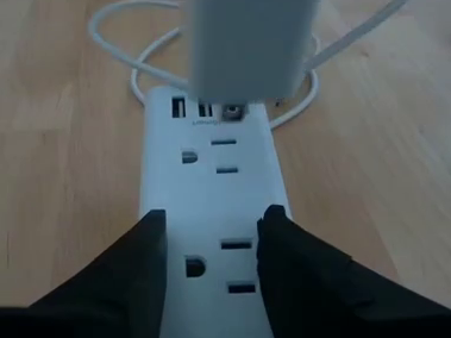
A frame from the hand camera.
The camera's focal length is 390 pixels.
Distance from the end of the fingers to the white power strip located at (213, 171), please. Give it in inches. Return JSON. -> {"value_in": 0.7}
